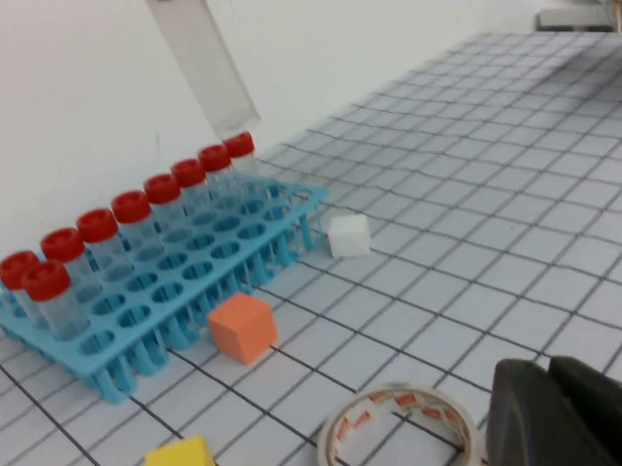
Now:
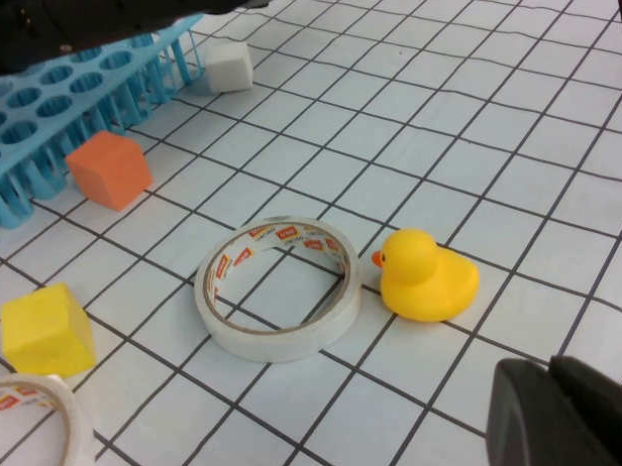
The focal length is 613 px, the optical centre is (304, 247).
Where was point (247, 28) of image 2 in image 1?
[365, 199]
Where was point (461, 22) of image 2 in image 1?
[572, 200]
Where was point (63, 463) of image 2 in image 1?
out of view
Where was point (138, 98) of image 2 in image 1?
[266, 260]
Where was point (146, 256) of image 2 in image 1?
[271, 412]
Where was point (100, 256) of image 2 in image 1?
[229, 408]
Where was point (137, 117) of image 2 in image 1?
[264, 277]
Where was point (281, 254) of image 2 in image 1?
[398, 420]
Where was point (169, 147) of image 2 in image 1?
[292, 306]
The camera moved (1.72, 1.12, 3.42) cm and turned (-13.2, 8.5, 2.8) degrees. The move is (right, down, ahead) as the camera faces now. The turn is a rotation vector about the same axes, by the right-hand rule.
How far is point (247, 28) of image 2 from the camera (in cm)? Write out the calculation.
Match in image 1: (365, 199)
Lens distortion: small
Without the rotation = (365, 199) rotated by (13.2, -8.5, -2.8) degrees = (268, 51)
Disparity in y = 51 - 28 = 23 px
Pixels from centre = 51 - 247 = -196 px
Depth = (focal length · move down - pixels from centre · move ahead) / disparity = (613 · 1.12 - (-196) · 3.42) / 23 = (686.56 - (-670.32)) / 23 = 1356.88 / 23 = 59.0 cm
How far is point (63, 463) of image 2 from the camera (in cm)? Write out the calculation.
Match in image 1: out of view, so can't triangulate
Depth by eye ≈ 27.2 cm
